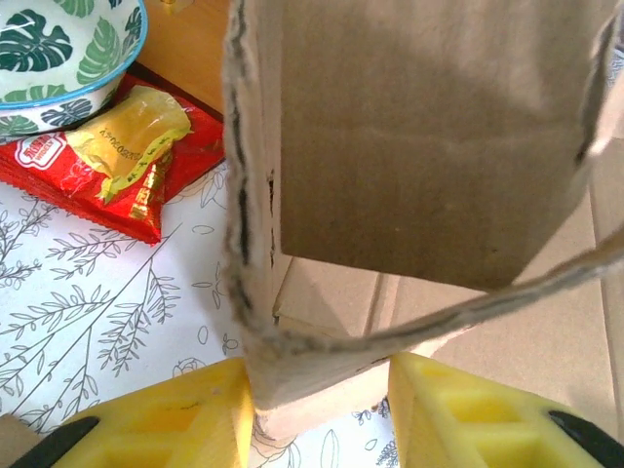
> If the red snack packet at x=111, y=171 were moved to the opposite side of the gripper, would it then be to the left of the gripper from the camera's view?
No
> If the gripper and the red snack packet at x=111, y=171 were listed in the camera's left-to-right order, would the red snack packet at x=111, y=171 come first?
Yes
